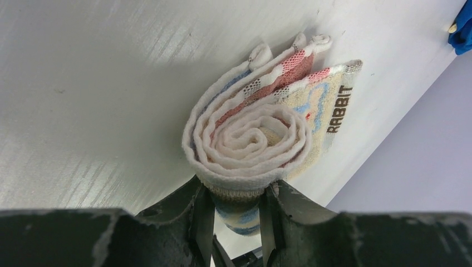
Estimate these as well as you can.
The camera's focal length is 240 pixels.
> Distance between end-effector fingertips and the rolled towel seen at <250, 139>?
approximately 37 millimeters
